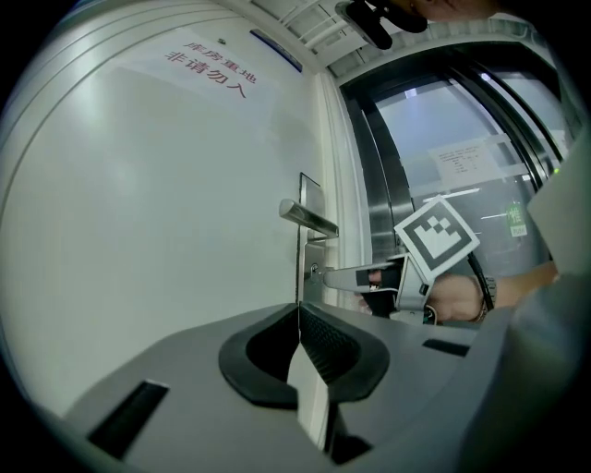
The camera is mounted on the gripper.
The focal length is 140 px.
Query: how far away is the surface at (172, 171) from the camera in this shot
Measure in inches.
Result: 4.6 in.
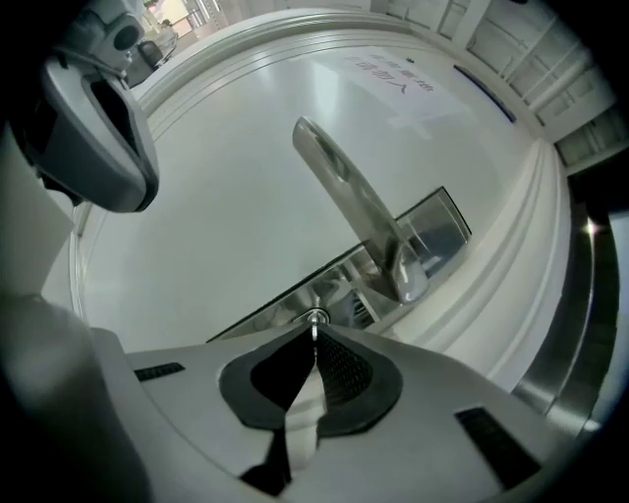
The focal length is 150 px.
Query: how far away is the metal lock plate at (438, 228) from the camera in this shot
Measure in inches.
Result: 5.1 in.
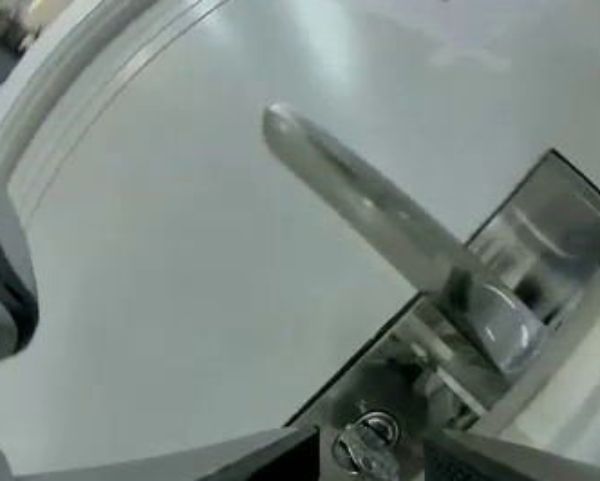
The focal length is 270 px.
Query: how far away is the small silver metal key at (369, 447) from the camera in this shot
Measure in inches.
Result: 4.2 in.
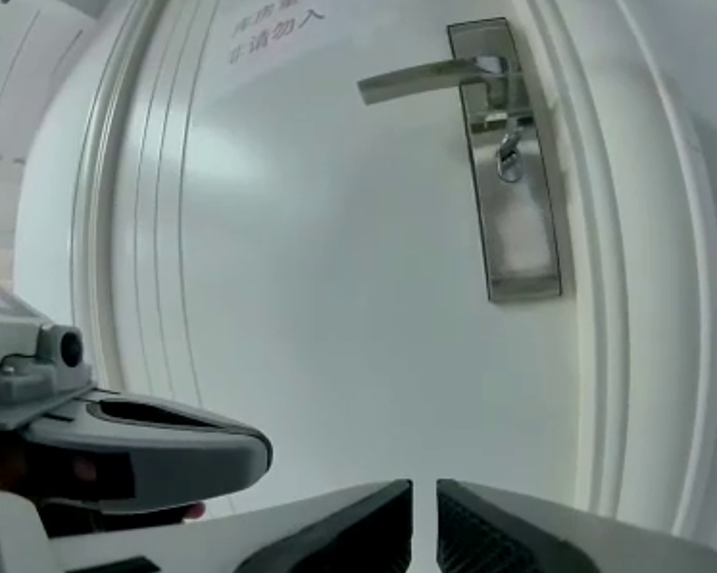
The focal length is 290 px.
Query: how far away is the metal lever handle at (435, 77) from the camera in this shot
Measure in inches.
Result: 8.8 in.
